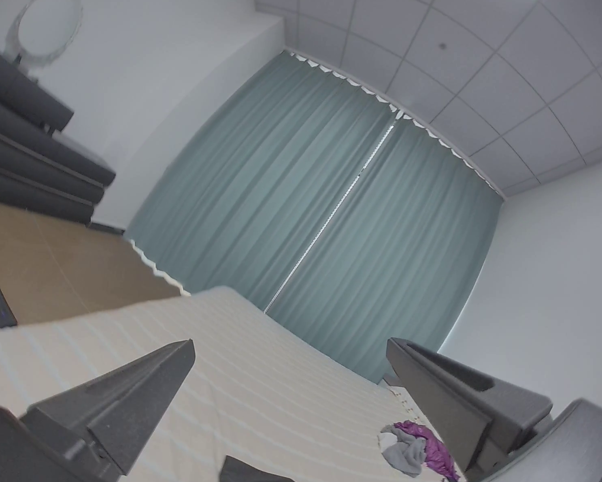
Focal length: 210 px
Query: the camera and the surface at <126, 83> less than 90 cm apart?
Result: nope
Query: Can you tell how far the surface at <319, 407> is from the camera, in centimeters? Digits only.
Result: 68.5
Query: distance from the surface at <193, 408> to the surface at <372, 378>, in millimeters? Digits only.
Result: 1874
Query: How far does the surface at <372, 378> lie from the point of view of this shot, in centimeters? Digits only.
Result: 171.5
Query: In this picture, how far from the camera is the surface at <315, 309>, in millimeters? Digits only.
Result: 1770
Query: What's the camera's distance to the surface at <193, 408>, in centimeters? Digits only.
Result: 36.2
